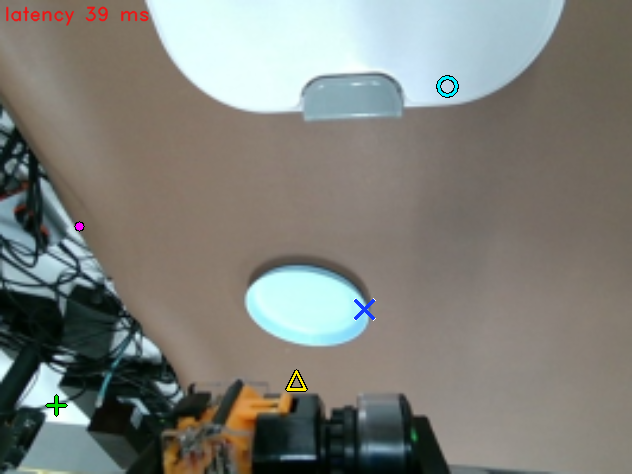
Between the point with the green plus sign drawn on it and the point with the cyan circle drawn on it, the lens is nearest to the point with the cyan circle drawn on it.
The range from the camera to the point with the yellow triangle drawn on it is 35.8in.
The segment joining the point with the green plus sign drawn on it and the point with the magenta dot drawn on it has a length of 25.3in.
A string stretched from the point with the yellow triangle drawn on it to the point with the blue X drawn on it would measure 11.4in.
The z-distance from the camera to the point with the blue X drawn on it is 27.6in.
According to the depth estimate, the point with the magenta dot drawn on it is 26.9in from the camera.
